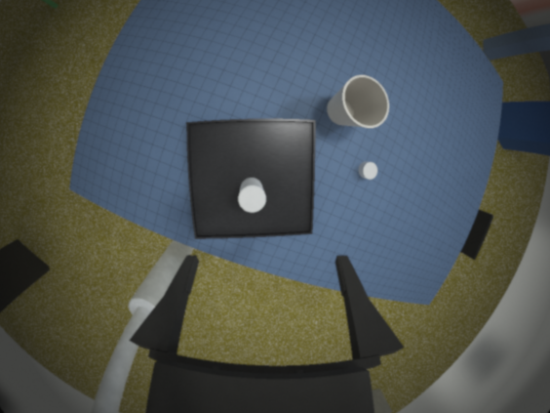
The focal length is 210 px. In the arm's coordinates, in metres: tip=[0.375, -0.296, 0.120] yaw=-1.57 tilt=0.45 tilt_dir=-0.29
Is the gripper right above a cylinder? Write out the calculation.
Cylinder: at (252, 195)
Going straight down, the gripper lands at: (256, 199)
Offset right in the picture ~ -0.005 m
Offset up in the picture ~ 0.006 m
Picture right, in the arm's axes = (cos(yaw), sin(yaw)) = (cos(-1.57), sin(-1.57)) = (0.001, -1.000)
Picture up, in the arm's axes = (-sin(yaw), cos(yaw)) = (1.000, 0.001)
Move = offset right * picture right + offset up * picture up = -0.005 * (0.001, -1.000) + 0.006 * (1.000, 0.001) = (0.006, 0.005) m
Target = tip + move = (0.375, -0.296) + (0.006, 0.005) = (0.381, -0.291) m
Distance to move = sqrt(0.006**2 + 0.005**2) = 0.008 m
Lined up (within 0.02 m)? 0.008 < 0.02, so yes
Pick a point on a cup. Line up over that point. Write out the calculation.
Cup: at (359, 103)
Going straight down, the gripper lands at: (256, 199)
Offset right in the picture ~ 0.197 m
Offset up in the picture ~ 0.161 m
Picture right, in the arm's axes = (cos(yaw), sin(yaw)) = (cos(-1.57), sin(-1.57)) = (0.001, -1.000)
Picture up, in the arm's axes = (-sin(yaw), cos(yaw)) = (1.000, 0.001)
Move = offset right * picture right + offset up * picture up = 0.197 * (0.001, -1.000) + 0.161 * (1.000, 0.001) = (0.161, -0.197) m
Target = tip + move = (0.375, -0.296) + (0.161, -0.197) = (0.536, -0.493) m
Distance to move = sqrt(0.161**2 + (-0.197)**2) = 0.254 m
Lined up before moving (within 0.02 m)? 0.254 >= 0.02, so no
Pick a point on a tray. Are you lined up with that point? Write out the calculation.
Tray: at (242, 159)
Going straight down, the gripper lands at: (256, 199)
Offset right in the picture ~ -0.020 m
Offset up in the picture ~ 0.054 m
Picture right, in the arm's axes = (cos(yaw), sin(yaw)) = (cos(-1.57), sin(-1.57)) = (0.001, -1.000)
Picture up, in the arm's axes = (-sin(yaw), cos(yaw)) = (1.000, 0.001)
Move = offset right * picture right + offset up * picture up = -0.020 * (0.001, -1.000) + 0.054 * (1.000, 0.001) = (0.054, 0.020) m
Target = tip + move = (0.375, -0.296) + (0.054, 0.020) = (0.429, -0.276) m
Distance to move = sqrt(0.054**2 + 0.020**2) = 0.058 m
Lined up (within 0.02 m)? 0.058 >= 0.02, so no
